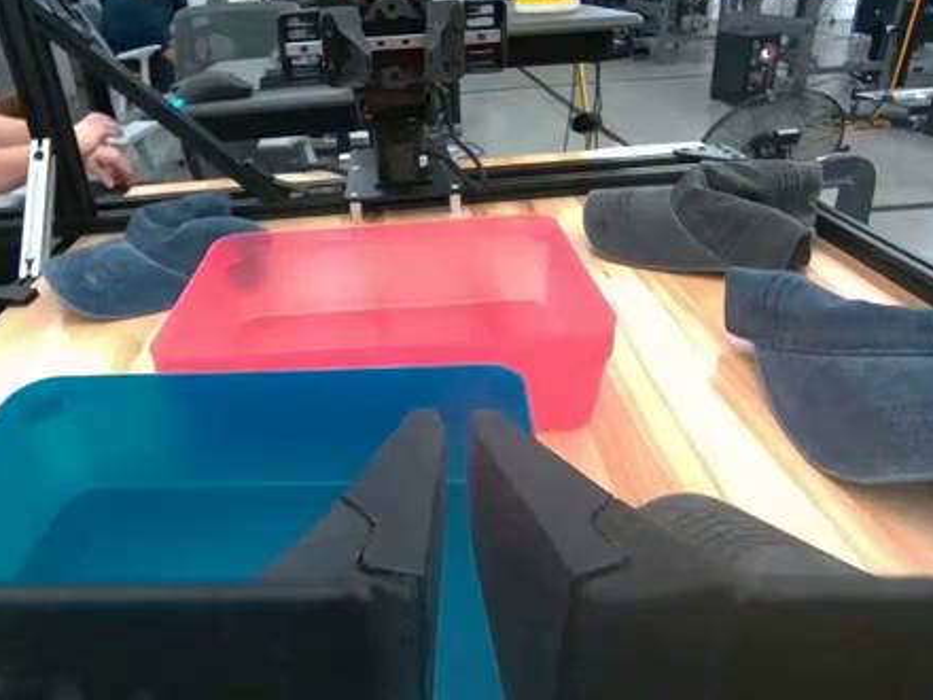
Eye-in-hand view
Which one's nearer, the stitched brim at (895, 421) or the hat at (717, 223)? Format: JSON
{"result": "stitched brim"}

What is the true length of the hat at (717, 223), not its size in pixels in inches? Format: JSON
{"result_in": 7.6}

